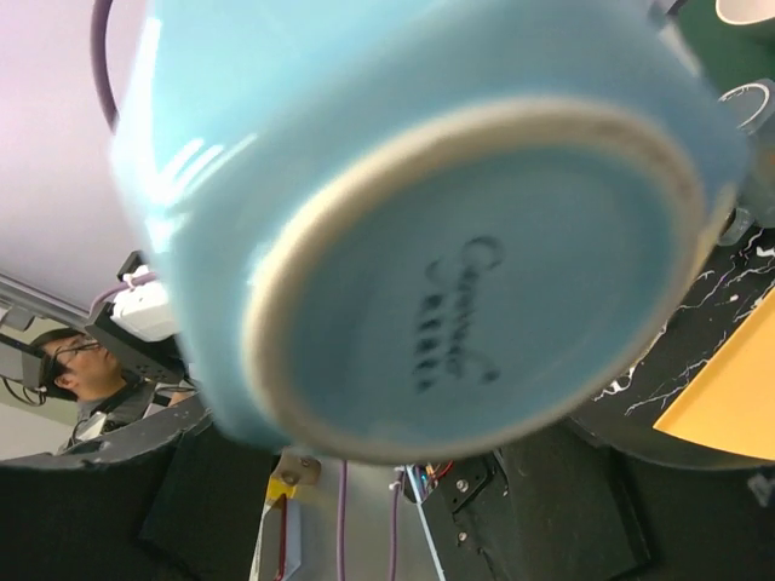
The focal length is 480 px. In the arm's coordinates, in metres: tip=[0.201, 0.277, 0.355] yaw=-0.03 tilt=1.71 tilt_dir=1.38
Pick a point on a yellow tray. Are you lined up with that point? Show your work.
Yellow tray: pixel (724, 410)
Spot straight below the gripper: right of the image
Offset right in the image ≈ 0.020 m (measured parallel to the ground, though from here the point appears left of the landing spot)
Offset up in the image ≈ 0.132 m
Image right, in the arm's axes = (cos(yaw), sin(yaw)) = (cos(-0.03), sin(-0.03)) = (1.000, -0.030)
Image up, in the arm's axes = (-sin(yaw), cos(yaw)) = (0.030, 1.000)
Move = offset right × image right + offset up × image up = 0.020 × (1.000, -0.030) + 0.132 × (0.030, 1.000) = (0.024, 0.131) m
Target = tip + move = (0.201, 0.277) + (0.024, 0.131) = (0.225, 0.408) m
Length of the move = √(0.024² + 0.131²) = 0.133 m
Lined up (within 0.02 m)? 0.133 ≥ 0.02, so no
